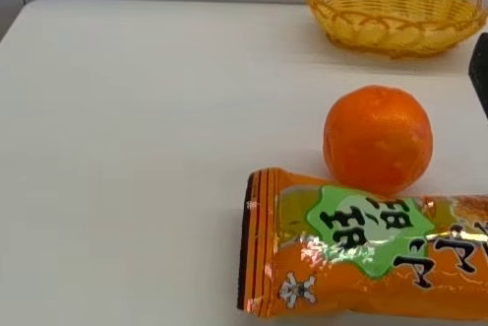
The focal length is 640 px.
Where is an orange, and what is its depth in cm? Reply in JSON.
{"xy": [378, 133], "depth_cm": 42.4}
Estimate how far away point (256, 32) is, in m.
0.678
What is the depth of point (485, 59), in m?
0.120
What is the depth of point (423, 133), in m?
0.430
